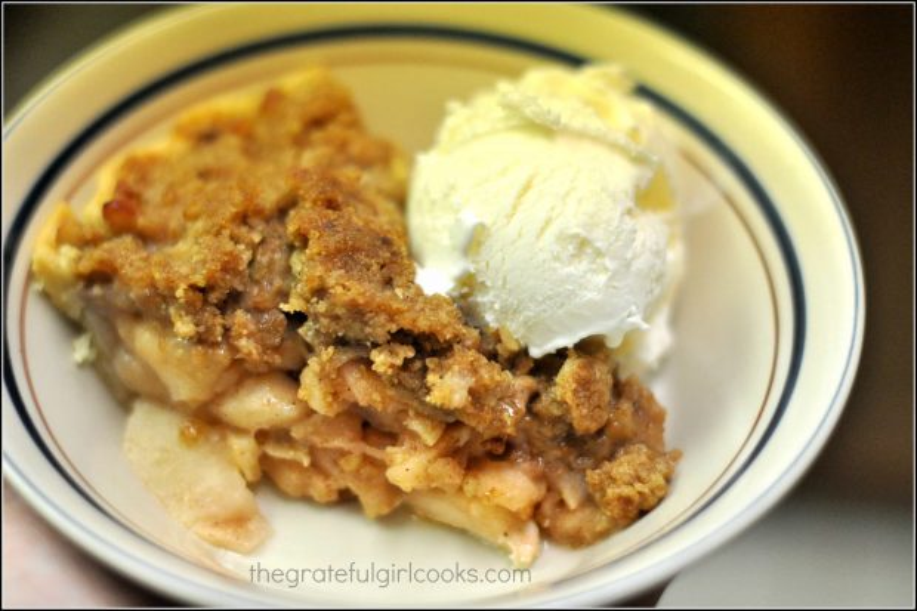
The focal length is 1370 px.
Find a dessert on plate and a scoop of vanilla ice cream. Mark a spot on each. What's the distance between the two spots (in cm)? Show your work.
Dessert on plate: pixel (379, 338), depth ≈ 25.8 cm
Scoop of vanilla ice cream: pixel (552, 213), depth ≈ 27.1 cm
Difference across the image ≈ 4.1 cm
Depth difference = 27.1 - 25.8 = 1.3 cm
Straight-line distance = sqrt(difference across the image^2 + depth difference^2) = sqrt(4.1^2 + 1.3^2) = 4.3 cm
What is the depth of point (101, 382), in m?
0.279
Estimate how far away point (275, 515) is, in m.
0.280
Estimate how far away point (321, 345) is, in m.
0.263
